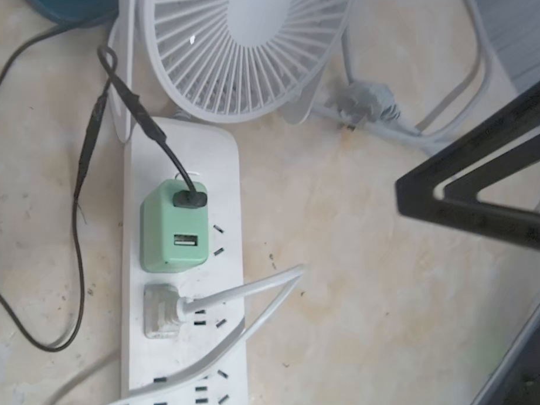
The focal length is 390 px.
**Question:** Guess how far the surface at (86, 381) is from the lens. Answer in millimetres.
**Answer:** 205mm

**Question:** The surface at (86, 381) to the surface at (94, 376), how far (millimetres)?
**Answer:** 5mm

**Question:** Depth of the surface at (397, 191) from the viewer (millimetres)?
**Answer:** 177mm

